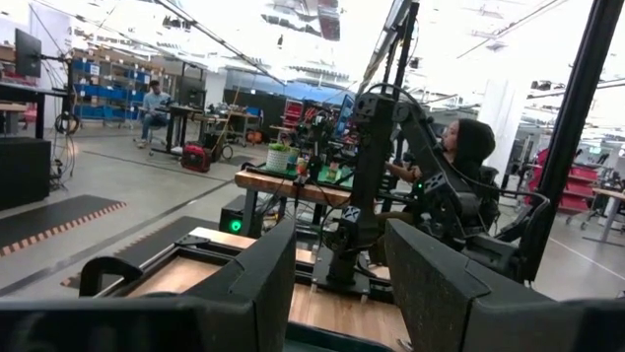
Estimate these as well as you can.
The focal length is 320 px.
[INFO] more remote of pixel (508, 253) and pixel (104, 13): pixel (104, 13)
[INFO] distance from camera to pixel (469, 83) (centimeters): 518
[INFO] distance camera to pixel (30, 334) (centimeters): 4
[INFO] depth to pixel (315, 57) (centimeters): 570
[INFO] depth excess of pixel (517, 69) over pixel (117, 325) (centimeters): 443
